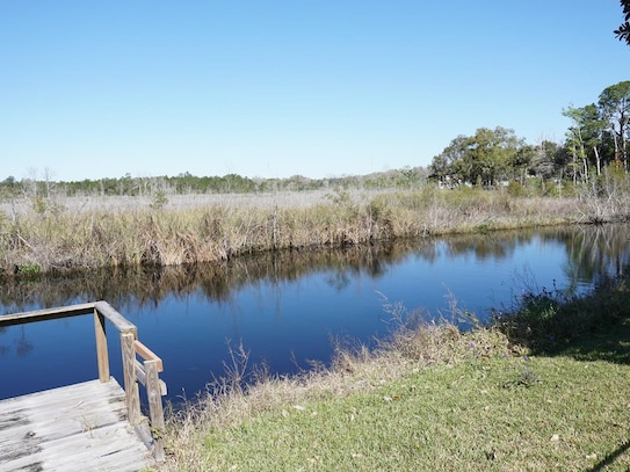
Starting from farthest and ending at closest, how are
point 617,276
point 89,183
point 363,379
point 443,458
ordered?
point 89,183, point 617,276, point 363,379, point 443,458

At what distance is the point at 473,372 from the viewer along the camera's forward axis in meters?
6.48

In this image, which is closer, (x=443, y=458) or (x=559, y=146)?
(x=443, y=458)

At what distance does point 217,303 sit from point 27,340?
4.69 meters

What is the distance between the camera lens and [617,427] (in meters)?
4.54

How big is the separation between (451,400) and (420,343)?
2221 millimetres

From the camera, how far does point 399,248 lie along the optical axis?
2334 cm

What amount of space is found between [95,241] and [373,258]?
10798 mm

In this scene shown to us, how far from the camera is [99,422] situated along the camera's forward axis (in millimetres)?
4920

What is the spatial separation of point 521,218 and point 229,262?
64.8 ft

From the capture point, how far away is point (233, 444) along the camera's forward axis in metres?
4.82

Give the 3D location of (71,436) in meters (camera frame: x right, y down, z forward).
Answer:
(-2.29, 1.88, 4.66)

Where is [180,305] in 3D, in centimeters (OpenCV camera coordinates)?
(-365, 189, 1361)

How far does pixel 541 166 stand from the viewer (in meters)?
50.2

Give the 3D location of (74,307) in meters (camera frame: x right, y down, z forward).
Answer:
(-2.77, 0.83, 5.74)

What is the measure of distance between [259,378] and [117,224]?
42.1 ft

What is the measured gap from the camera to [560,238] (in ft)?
83.8

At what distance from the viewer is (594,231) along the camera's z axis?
27.6 metres

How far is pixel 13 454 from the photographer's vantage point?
4.34 meters

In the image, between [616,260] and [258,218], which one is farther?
[258,218]

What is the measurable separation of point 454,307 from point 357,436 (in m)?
5.13

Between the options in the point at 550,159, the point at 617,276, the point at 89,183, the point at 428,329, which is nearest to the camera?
the point at 428,329
